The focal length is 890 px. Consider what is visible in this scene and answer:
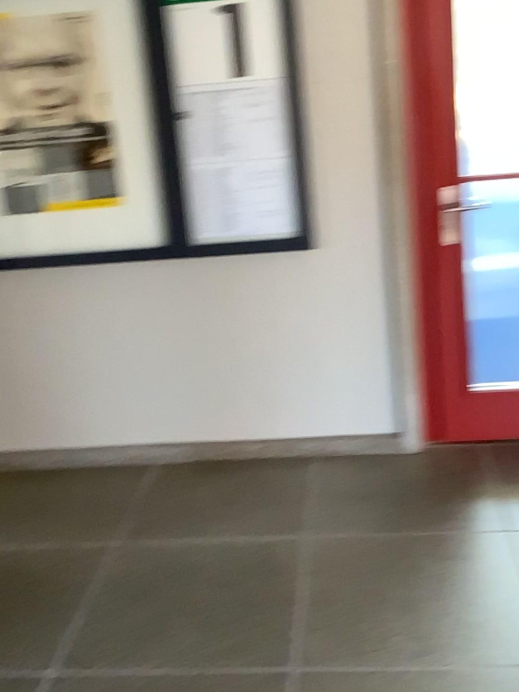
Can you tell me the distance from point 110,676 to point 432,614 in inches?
36.2

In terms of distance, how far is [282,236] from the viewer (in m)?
3.55

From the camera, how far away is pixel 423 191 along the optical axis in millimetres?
3432

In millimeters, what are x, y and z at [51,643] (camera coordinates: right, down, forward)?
(-600, 854, 2686)

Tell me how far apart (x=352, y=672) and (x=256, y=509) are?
0.99 meters

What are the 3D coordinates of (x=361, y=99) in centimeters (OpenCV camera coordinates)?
(39, -94, 334)

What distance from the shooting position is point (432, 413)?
372 cm

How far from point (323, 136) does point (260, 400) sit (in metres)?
1.13

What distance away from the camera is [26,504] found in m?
3.55

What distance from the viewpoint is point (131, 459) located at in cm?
388

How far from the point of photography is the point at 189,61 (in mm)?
3364

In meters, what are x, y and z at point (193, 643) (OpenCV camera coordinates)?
(-0.18, 0.84, 2.62)

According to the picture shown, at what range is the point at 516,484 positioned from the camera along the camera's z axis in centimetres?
335

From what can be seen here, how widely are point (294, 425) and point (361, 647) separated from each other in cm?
135

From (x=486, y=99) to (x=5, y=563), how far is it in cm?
242

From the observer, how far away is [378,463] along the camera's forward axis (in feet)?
11.9

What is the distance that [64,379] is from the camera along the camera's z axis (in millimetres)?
3852

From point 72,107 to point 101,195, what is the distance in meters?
0.36
